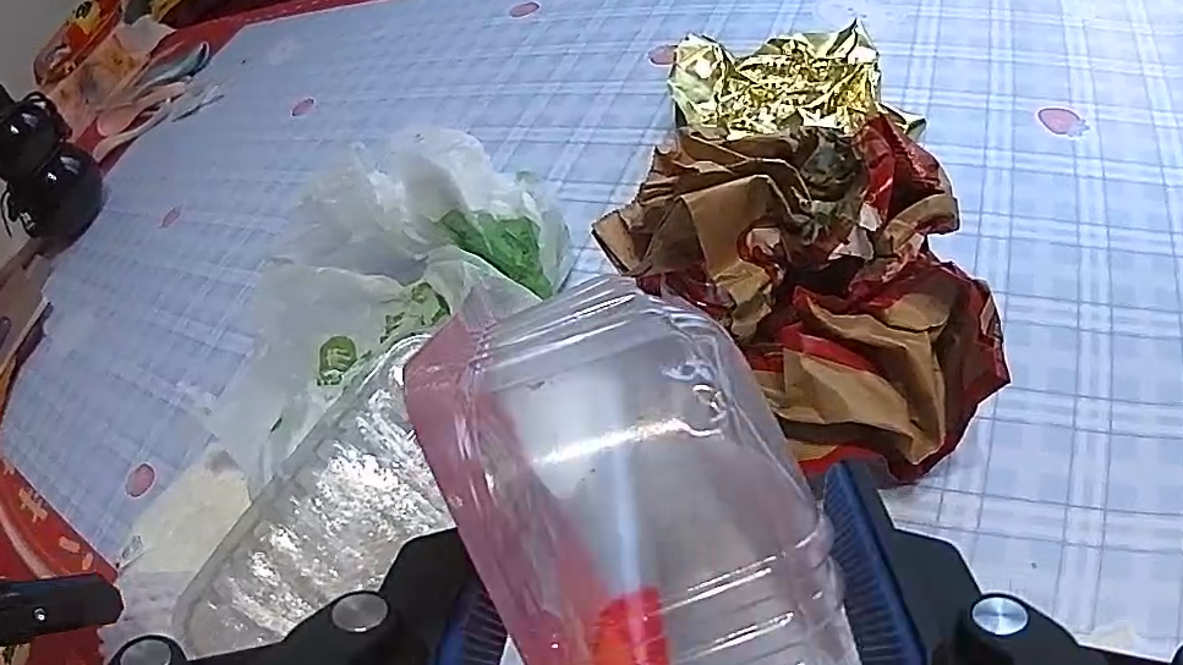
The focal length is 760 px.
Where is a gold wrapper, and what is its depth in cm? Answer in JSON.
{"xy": [803, 80], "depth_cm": 44.1}
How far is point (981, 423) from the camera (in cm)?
29.0
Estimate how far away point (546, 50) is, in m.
0.57
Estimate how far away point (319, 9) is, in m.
0.80
